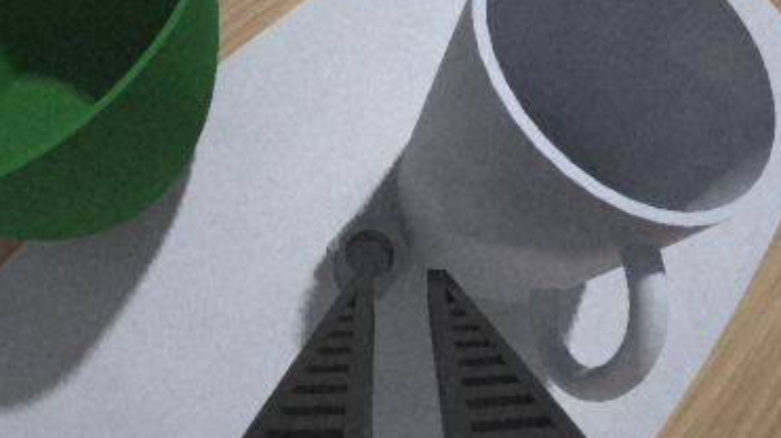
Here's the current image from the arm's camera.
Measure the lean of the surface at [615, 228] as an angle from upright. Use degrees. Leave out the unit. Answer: 0
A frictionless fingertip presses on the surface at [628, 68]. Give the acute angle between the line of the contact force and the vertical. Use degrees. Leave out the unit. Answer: 90
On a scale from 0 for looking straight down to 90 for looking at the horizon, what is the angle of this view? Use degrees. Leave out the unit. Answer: 19
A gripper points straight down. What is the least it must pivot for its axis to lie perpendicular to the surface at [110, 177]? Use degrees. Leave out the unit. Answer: 86
